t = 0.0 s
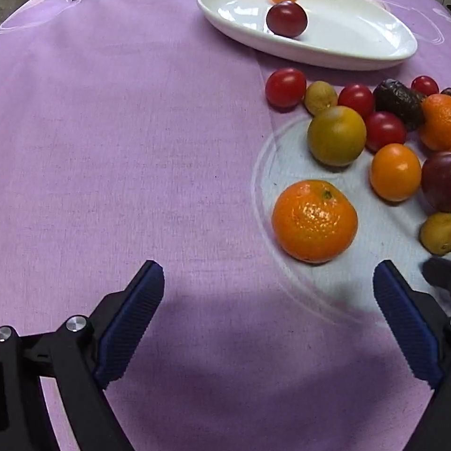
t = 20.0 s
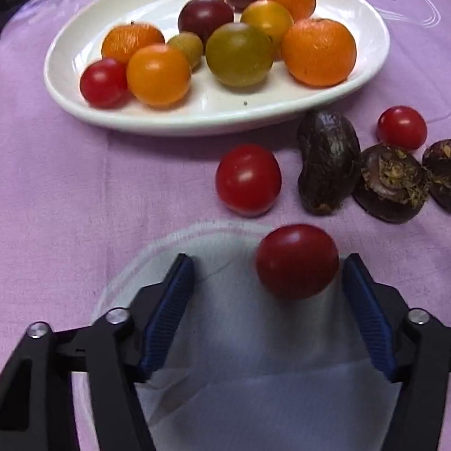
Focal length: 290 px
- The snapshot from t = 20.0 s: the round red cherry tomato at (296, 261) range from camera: 101 millimetres
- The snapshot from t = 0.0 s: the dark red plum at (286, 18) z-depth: 240 millimetres
